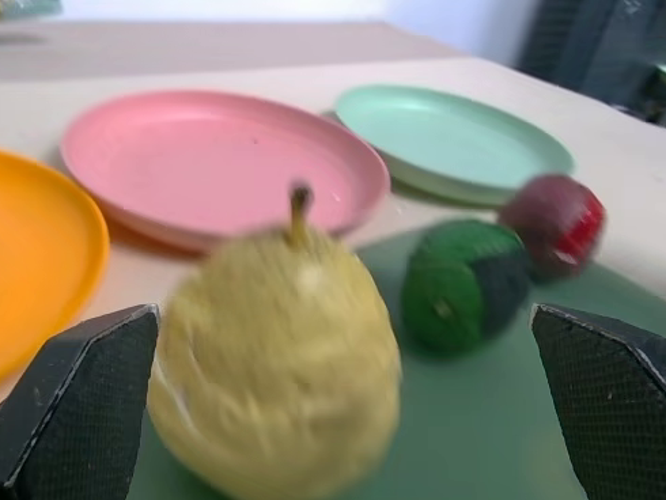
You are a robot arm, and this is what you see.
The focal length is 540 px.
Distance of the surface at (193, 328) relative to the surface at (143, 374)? About 4.3 centimeters, straight-line.
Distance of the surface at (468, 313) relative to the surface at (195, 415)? About 12.3 centimeters, straight-line.
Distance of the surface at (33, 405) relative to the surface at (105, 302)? About 17.7 centimeters, straight-line.
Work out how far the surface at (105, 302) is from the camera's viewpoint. I'd say 22.6 centimeters.
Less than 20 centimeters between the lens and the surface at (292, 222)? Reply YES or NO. YES
